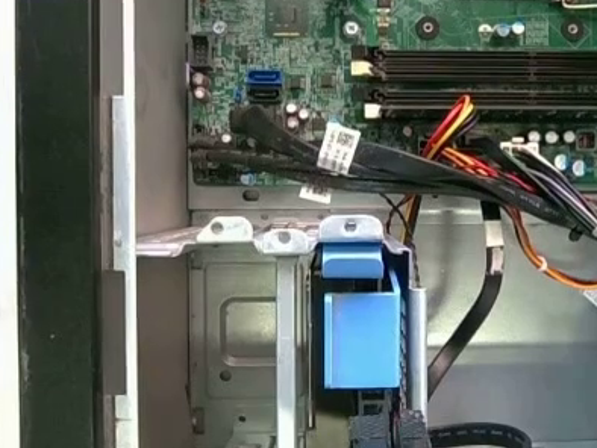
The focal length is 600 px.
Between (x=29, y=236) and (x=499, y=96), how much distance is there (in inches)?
8.77

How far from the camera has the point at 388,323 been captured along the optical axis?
165 mm

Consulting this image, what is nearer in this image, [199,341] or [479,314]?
[479,314]

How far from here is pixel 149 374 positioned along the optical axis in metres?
0.246

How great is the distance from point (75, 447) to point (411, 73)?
0.711 feet

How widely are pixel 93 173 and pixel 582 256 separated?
0.261 m

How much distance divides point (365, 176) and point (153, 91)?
9.5cm

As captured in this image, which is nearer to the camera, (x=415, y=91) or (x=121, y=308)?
(x=121, y=308)

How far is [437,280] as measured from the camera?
319mm

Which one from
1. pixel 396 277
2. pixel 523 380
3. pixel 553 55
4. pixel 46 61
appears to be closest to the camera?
pixel 46 61

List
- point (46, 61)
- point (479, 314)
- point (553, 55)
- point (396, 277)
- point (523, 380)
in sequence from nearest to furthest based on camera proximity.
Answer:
point (46, 61) → point (396, 277) → point (479, 314) → point (553, 55) → point (523, 380)

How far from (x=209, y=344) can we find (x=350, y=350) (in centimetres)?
17.2

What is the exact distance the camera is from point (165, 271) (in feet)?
0.909

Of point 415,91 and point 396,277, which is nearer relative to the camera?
point 396,277

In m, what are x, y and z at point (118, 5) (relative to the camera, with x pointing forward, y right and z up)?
(0.154, -0.045, 0.055)

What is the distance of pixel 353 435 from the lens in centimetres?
15.9

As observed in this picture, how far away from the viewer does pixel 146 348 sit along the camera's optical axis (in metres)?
0.245

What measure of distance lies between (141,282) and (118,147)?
3.74 inches

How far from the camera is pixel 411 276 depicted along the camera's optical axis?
17.9cm

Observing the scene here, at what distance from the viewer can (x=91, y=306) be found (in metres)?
0.152

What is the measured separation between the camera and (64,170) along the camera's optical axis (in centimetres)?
15.0

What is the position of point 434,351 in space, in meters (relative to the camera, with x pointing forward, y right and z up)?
(0.321, 0.073, -0.069)

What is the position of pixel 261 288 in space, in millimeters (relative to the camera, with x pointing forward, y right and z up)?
(322, -19, -34)
